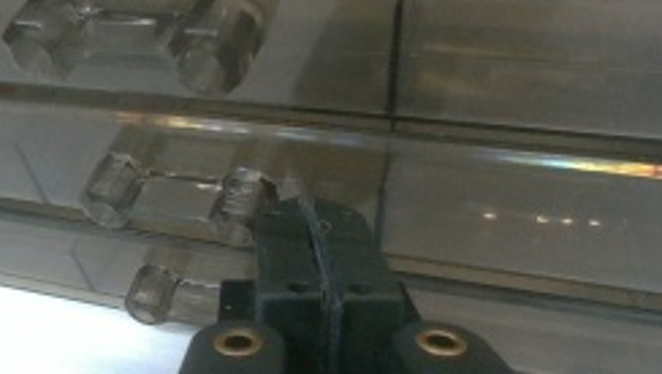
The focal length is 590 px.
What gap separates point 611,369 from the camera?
0.125m

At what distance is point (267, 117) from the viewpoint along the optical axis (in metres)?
0.094

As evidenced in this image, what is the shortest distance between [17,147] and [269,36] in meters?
0.061

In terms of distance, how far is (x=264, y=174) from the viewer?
0.322ft

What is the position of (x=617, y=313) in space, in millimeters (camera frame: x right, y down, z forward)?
(51, 23, 113)

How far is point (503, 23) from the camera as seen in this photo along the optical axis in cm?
7.8

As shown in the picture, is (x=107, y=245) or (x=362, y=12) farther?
(x=107, y=245)

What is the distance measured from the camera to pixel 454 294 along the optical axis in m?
0.111

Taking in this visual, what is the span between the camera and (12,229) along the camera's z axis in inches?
5.11

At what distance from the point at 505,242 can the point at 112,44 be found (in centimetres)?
7.2

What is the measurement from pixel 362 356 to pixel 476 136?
1.44 inches

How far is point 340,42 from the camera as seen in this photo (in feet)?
0.271

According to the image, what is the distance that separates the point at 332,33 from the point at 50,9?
40 mm

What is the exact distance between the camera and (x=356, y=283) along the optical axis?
7.8 cm

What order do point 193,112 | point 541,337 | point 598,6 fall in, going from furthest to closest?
point 541,337 > point 193,112 > point 598,6

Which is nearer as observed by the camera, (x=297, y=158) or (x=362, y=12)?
(x=362, y=12)

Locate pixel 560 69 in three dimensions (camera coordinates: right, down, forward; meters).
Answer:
(0.029, -0.015, 0.081)

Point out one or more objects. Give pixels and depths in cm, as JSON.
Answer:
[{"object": "lowest drawer handle", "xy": [161, 291], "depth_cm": 12.8}]
